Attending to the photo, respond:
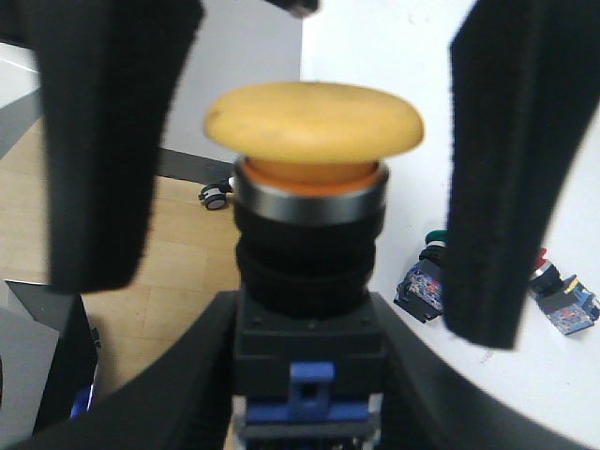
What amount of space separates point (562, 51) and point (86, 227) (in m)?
0.088

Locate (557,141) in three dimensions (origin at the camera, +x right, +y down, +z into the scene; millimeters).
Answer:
(48, -13, 85)

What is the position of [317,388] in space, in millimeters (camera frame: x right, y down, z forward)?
(4, 34, 90)

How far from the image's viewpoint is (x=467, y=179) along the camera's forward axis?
0.093 m

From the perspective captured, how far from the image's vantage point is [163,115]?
84mm

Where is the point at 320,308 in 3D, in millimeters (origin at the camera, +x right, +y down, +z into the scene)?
(5, 19, 92)

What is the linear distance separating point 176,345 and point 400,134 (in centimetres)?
5.7

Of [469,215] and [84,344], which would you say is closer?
[469,215]

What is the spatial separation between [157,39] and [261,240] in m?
0.040

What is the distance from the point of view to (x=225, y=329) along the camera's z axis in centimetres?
9.2

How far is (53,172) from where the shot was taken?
0.261ft

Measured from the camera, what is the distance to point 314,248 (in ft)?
0.292

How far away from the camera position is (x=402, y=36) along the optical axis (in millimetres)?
569

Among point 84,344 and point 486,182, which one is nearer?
point 486,182

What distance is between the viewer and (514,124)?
8.3cm

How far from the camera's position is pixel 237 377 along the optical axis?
0.079 meters

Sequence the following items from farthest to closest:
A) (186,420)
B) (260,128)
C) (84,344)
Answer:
(84,344), (260,128), (186,420)

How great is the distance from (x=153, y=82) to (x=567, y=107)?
0.073m

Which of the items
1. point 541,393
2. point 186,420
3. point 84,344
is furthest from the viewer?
point 84,344

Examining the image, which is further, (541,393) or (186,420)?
(541,393)

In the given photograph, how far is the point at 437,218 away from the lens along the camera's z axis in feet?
1.471

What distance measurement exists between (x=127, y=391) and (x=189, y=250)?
3.564 ft
